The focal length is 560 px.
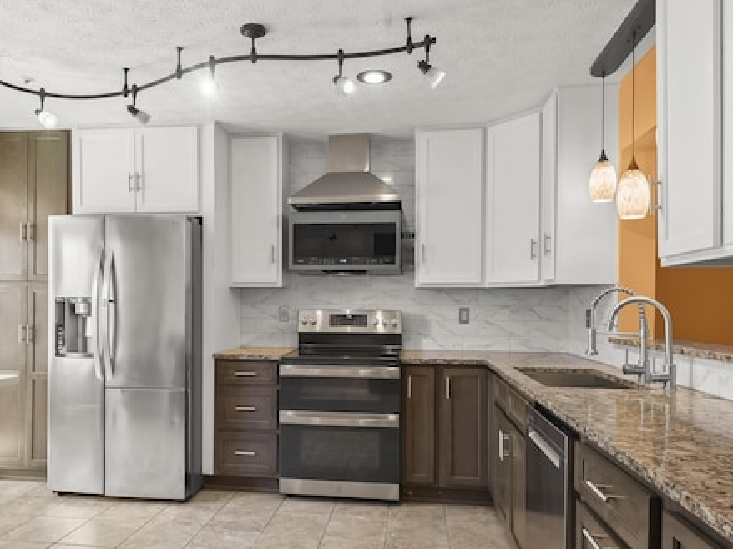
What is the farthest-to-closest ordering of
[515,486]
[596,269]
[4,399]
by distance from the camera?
[4,399], [596,269], [515,486]

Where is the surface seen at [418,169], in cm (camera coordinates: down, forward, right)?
(-72, 398, 36)

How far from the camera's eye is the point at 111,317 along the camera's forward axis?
353 cm

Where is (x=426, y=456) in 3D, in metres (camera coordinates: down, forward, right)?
(1.18, 3.52, 0.38)

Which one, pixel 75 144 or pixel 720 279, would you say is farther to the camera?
pixel 75 144

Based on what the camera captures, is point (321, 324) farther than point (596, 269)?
Yes

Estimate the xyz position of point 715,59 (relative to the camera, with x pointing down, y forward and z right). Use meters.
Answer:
(-0.56, 1.54, 0.91)

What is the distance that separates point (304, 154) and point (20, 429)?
2.90 meters

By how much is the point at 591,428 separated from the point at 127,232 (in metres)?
3.08

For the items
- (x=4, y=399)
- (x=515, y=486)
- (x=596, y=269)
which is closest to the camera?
(x=515, y=486)

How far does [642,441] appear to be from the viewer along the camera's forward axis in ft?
4.38

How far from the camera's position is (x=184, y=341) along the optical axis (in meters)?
3.54

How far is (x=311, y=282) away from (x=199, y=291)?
2.94 ft

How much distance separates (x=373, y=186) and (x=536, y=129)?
1096 millimetres

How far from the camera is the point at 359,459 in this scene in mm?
3509

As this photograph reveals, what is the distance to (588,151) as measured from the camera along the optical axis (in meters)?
3.25

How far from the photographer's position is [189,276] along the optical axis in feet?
11.9

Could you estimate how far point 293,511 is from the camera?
3.33m

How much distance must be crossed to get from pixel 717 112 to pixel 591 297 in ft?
7.11

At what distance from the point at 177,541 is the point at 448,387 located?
1.82 m

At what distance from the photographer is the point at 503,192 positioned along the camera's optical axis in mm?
3749

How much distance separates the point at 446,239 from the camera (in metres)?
3.91
